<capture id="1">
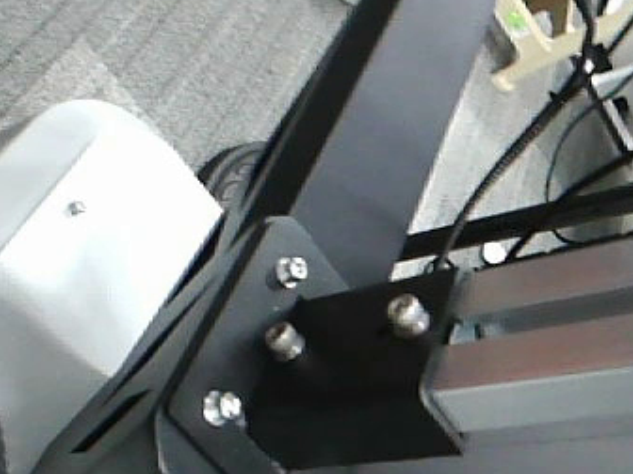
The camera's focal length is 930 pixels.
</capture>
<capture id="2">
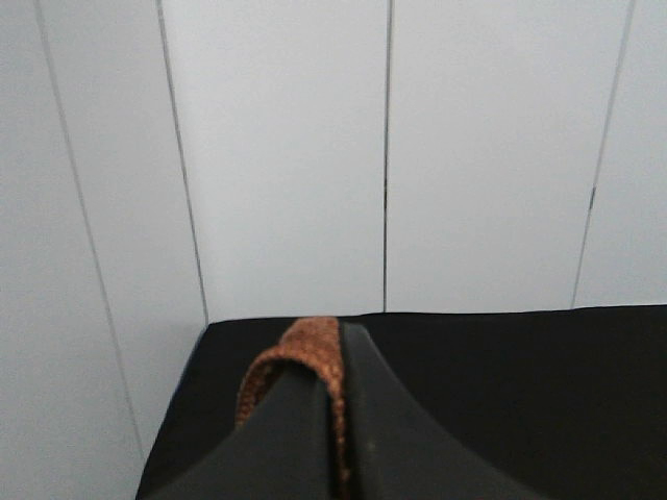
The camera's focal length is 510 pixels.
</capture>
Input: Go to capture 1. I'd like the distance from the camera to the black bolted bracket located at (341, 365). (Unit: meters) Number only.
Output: 0.237
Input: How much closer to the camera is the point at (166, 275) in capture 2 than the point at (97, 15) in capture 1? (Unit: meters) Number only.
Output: 0.413
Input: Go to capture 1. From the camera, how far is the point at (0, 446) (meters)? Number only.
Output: 0.118
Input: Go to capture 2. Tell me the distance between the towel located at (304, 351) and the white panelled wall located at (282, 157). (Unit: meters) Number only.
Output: 0.845
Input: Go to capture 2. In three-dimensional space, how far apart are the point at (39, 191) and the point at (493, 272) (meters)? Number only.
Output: 0.879
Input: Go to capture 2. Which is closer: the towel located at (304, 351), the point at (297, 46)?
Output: towel located at (304, 351)
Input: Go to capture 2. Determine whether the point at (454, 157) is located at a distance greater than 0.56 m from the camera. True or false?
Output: True.
